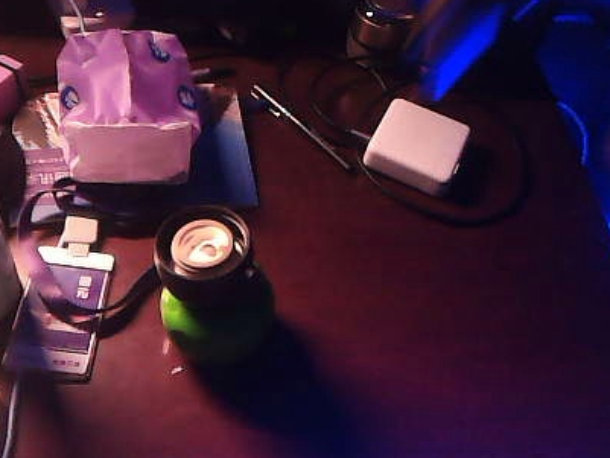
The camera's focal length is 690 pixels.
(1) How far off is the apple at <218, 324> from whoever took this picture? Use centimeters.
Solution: 45.7
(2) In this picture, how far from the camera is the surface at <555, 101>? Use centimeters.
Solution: 74.4
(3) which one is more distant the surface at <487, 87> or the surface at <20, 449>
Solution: surface at <487, 87>
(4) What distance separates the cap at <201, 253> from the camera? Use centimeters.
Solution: 43.3
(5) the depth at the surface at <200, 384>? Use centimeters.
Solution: 50.0
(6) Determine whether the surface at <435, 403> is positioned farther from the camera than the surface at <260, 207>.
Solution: no
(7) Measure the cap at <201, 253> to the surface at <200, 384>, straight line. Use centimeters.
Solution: 11.8
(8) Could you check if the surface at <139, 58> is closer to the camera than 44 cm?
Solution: no
